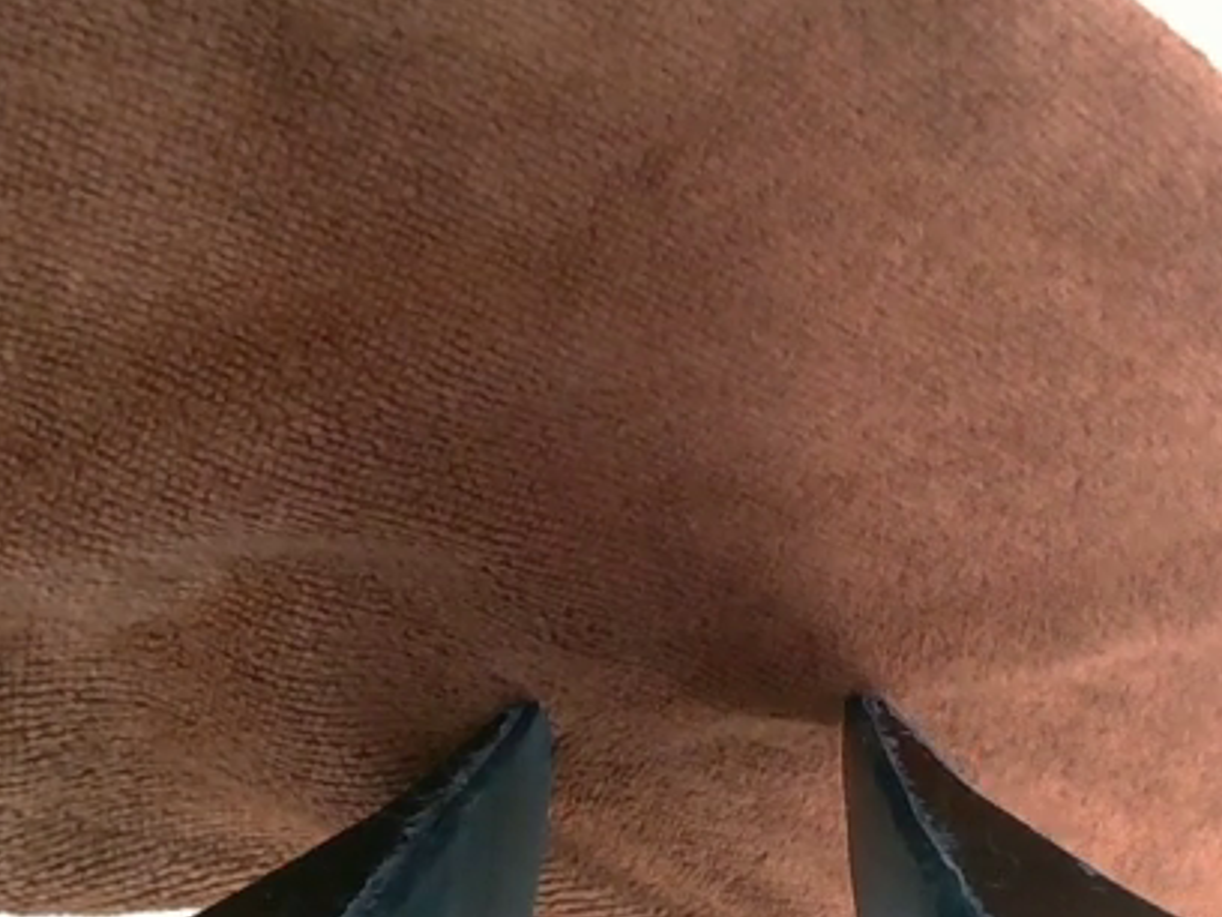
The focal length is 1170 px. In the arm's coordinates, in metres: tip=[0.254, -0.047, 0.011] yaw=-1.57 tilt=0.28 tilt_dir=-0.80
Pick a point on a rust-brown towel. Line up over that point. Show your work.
Rust-brown towel: at (420, 256)
Where the gripper would land: (697, 712)
Error right in the picture ≈ -0.025 m
Error up in the picture ≈ 0.063 m
Picture right, in the arm's axes = (cos(yaw), sin(yaw)) = (cos(-1.57), sin(-1.57)) = (0.001, -1.000)
Picture up, in the arm's axes = (-sin(yaw), cos(yaw)) = (1.000, 0.001)
Move = error right · picture right + error up · picture up = -0.025 · (0.001, -1.000) + 0.063 · (1.000, 0.001) = (0.063, 0.025) m
Goal = tip + move = (0.254, -0.047) + (0.063, 0.025) = (0.317, -0.022) m
Distance to move = √(0.063² + 0.025²) = 0.068 m
Lined up to begin with (within 0.02 m)? 0.068 ≥ 0.02, so no
